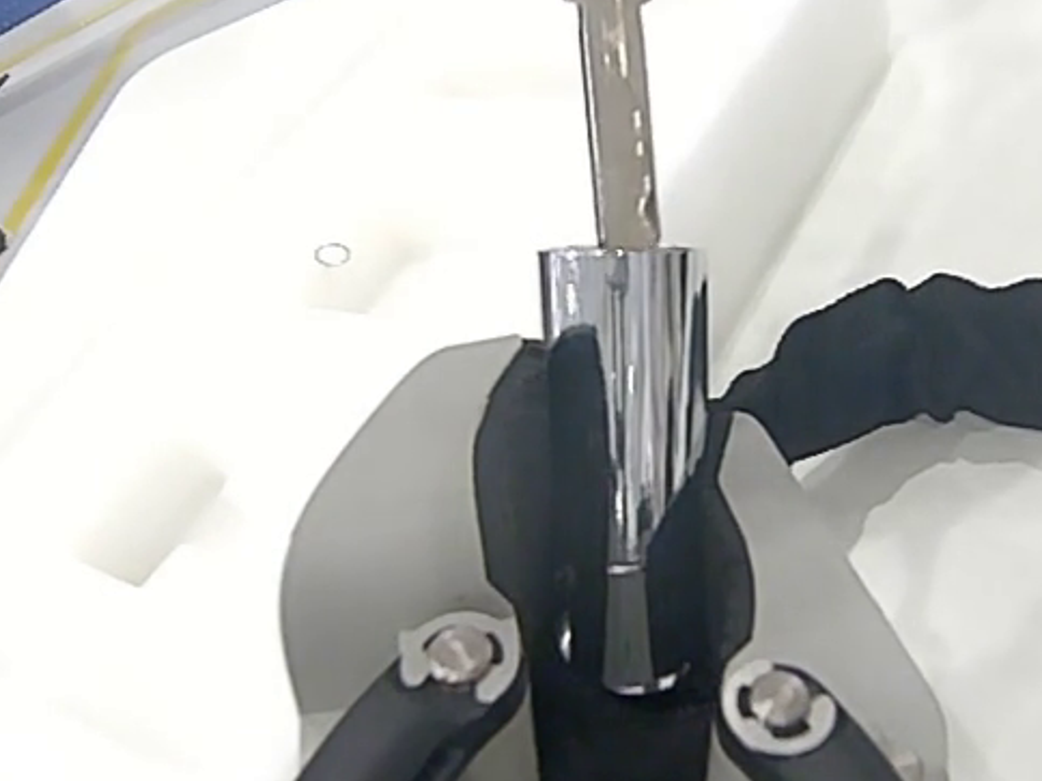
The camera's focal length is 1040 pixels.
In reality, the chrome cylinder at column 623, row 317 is 1.5 cm wide.
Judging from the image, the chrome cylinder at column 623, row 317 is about 4.8 cm long.
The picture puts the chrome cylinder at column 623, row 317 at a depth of 11.4 cm.
